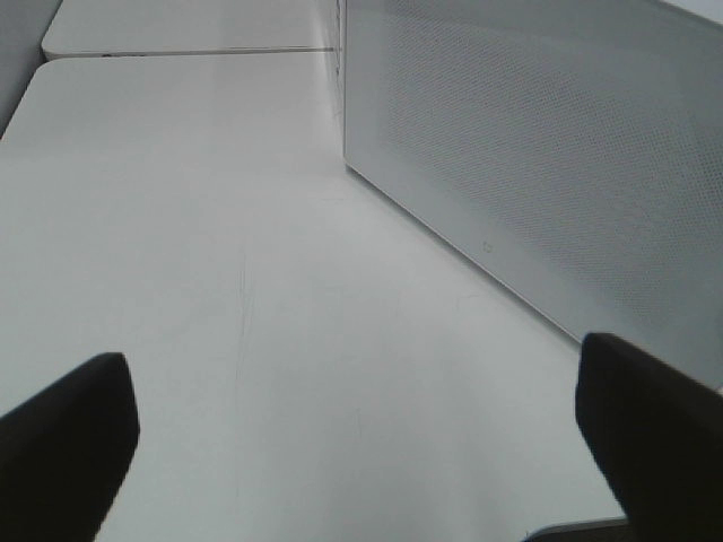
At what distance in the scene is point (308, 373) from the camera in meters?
0.396

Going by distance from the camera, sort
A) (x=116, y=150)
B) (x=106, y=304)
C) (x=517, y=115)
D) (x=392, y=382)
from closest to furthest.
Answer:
(x=517, y=115) → (x=392, y=382) → (x=106, y=304) → (x=116, y=150)

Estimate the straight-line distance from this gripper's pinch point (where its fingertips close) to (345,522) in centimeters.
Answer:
24.7

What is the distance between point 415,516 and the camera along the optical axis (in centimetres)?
33.3

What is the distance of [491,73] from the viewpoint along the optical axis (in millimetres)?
355

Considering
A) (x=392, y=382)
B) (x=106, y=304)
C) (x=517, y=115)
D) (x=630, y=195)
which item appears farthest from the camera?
(x=106, y=304)

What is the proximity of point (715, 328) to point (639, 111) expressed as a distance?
12.8 cm

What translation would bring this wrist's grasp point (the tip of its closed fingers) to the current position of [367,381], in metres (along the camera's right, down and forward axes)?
(0.006, 0.063, 0.271)

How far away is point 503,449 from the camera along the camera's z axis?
36.1 centimetres

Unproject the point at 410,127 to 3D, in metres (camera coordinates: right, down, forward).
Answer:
(0.041, -0.095, 0.442)

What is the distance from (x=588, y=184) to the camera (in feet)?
1.101

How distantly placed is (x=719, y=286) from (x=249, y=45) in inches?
23.00

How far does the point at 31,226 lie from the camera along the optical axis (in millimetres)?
490

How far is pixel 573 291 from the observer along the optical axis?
0.390 meters

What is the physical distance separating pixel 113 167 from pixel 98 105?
113 mm

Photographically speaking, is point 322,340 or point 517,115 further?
point 322,340

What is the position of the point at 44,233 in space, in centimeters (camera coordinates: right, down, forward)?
(-27.1, -1.2, 48.5)

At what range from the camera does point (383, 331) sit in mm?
419

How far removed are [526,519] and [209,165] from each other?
40.6 cm

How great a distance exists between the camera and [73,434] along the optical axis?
0.097m

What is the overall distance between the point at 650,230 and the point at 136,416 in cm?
29.2

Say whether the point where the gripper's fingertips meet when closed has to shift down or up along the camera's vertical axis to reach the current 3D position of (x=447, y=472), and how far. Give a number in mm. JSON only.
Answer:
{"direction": "down", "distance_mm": 109}

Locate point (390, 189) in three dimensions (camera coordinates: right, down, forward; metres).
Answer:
(0.028, -0.052, 0.507)

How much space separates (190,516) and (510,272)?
278mm

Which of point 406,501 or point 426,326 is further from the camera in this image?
point 426,326

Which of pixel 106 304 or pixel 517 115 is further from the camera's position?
pixel 106 304

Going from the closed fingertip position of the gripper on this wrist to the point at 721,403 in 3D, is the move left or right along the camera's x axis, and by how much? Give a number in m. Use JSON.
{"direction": "right", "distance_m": 0.057}
